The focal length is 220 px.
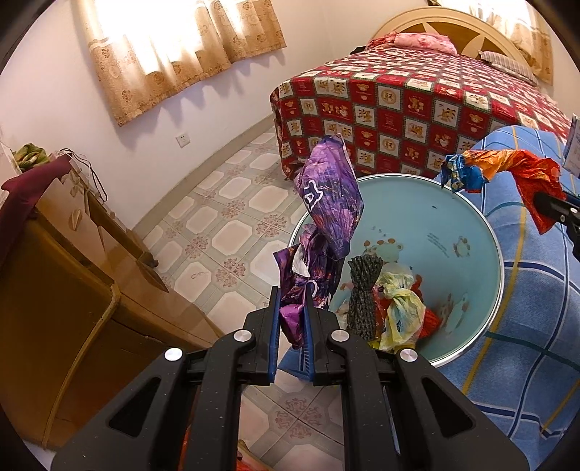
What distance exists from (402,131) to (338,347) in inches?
31.53

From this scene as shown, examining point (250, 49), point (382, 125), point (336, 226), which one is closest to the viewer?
point (336, 226)

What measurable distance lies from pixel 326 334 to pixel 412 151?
81.5 centimetres

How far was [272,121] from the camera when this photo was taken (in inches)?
72.54

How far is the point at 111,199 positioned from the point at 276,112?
3.668ft

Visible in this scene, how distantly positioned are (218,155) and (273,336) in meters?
1.73

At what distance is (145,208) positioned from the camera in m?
1.28

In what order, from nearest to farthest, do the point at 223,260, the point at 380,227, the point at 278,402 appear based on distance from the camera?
the point at 380,227
the point at 278,402
the point at 223,260

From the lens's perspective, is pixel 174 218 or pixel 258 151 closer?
pixel 174 218

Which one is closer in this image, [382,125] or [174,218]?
[382,125]

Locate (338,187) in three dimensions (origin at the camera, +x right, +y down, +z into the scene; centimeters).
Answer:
(3.2, -3.4, 14.6)

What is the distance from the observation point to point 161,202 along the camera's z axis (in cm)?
135.4

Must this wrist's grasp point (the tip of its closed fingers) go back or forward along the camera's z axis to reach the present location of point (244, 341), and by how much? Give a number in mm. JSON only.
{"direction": "back", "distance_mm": 59}

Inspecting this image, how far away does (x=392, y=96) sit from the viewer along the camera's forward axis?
0.57 metres

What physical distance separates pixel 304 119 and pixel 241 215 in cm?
59.7

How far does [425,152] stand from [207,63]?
4.694ft

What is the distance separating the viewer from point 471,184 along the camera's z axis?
124 mm

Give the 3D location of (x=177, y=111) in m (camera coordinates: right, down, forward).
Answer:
(-0.752, -0.840, 1.173)

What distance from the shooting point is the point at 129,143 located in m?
1.01

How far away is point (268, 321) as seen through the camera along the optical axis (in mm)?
87

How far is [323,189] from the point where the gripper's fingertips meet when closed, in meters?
0.07

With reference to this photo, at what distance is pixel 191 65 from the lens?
1.00m

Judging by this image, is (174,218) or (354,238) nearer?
(354,238)

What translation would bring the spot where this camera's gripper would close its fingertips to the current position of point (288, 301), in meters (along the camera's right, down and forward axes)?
(-0.001, -0.003, -0.021)

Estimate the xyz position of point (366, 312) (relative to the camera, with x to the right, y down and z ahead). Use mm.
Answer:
(104, 101, 282)

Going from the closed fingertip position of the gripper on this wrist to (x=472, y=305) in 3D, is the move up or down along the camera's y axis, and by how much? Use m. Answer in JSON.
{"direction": "down", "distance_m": 0.037}

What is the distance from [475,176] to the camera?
120 millimetres
